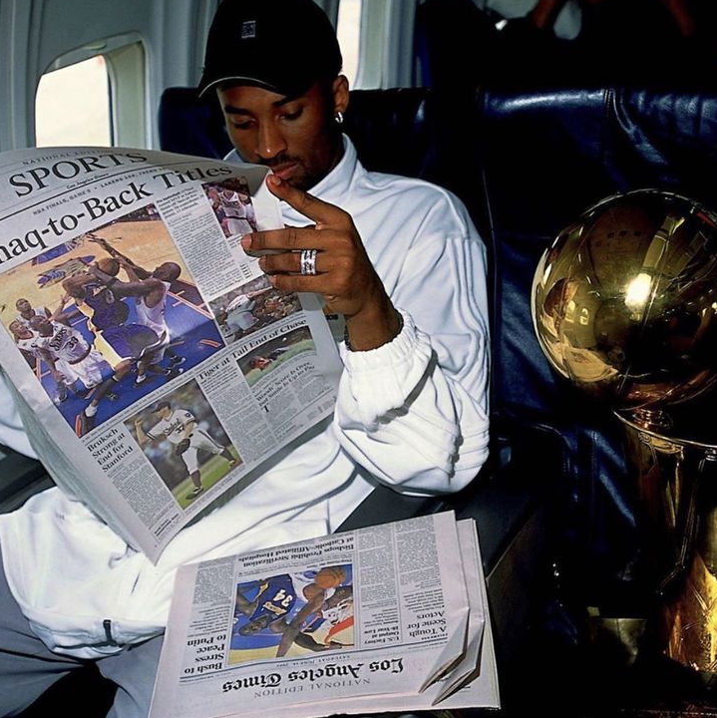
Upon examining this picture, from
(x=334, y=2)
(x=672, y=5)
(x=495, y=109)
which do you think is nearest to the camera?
(x=495, y=109)

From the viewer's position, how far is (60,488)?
1.35 metres

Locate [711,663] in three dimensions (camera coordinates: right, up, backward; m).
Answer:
(0.43, -0.37, -1.09)

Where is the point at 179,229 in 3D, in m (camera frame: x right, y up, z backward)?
(-0.22, 0.16, -1.10)

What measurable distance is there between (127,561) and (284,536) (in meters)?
0.23

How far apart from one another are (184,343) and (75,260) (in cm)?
17

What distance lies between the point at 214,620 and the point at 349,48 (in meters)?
2.84

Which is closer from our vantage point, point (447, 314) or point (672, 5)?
point (447, 314)

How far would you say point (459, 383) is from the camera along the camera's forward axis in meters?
1.33

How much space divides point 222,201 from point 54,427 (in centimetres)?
34

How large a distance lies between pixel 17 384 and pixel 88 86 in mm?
1280

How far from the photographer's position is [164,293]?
1.09 metres

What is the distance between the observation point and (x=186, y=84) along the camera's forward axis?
2307 millimetres

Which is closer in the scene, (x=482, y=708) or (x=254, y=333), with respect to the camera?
(x=482, y=708)

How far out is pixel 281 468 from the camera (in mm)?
1367

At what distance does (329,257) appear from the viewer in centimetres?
108

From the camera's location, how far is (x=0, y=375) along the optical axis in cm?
134

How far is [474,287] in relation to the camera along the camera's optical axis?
1.43 m

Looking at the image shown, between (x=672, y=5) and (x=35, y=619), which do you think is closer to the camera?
(x=35, y=619)

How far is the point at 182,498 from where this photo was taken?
1.16 m

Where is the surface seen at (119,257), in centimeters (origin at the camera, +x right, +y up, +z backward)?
(-28, 12, -106)

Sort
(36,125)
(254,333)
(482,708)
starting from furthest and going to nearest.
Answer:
1. (36,125)
2. (254,333)
3. (482,708)

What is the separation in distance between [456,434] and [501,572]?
194 millimetres
